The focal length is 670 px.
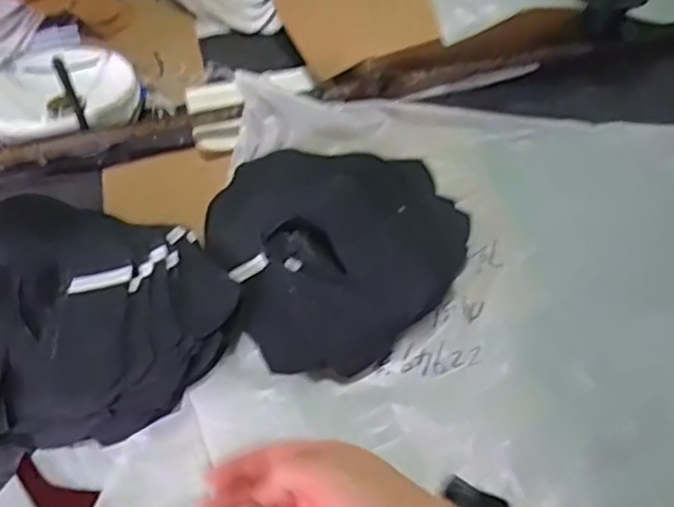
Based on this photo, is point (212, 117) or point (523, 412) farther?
point (212, 117)

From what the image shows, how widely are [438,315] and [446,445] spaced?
14.2 centimetres

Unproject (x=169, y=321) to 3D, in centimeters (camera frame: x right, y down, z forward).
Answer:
(-15.4, 6.2, 61.6)

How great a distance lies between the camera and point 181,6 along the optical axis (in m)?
1.026

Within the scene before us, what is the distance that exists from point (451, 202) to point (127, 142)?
0.398 m

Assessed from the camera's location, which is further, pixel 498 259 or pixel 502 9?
pixel 502 9

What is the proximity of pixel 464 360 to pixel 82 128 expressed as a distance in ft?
1.674

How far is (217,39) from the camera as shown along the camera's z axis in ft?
3.283

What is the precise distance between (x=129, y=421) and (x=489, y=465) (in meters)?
0.322

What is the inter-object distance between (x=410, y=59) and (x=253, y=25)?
10.46 inches

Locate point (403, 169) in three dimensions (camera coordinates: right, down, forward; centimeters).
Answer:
(7.8, -9.9, 78.9)

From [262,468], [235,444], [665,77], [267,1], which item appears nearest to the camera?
[262,468]

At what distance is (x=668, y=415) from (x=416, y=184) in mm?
354

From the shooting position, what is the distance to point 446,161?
79.0 cm

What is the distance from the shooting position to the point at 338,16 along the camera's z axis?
89.1cm

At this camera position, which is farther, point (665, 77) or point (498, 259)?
point (665, 77)

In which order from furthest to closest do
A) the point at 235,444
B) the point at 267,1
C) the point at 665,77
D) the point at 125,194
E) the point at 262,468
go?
1. the point at 267,1
2. the point at 665,77
3. the point at 125,194
4. the point at 235,444
5. the point at 262,468

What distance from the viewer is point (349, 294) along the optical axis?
66.0cm

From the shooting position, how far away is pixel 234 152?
808 mm

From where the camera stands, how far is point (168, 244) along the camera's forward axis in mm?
675

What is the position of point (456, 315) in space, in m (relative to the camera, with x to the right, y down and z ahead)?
(0.121, 0.063, 0.678)

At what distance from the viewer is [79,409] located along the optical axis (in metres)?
0.601

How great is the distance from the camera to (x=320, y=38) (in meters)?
0.887
